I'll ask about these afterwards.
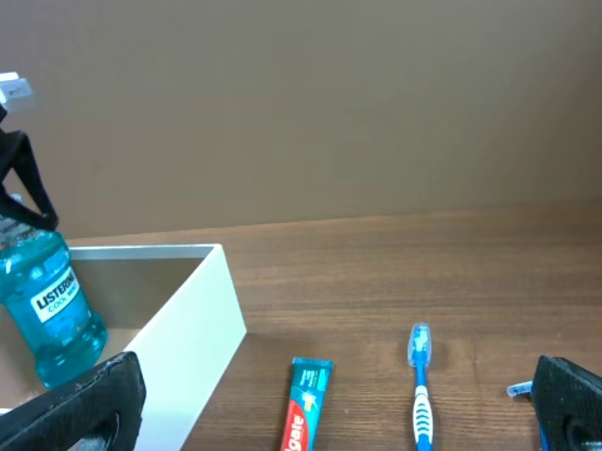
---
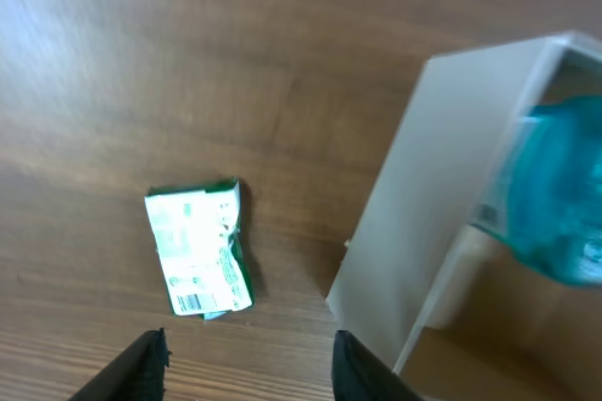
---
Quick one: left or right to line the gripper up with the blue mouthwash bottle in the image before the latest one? Left.
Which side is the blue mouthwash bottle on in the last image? Right.
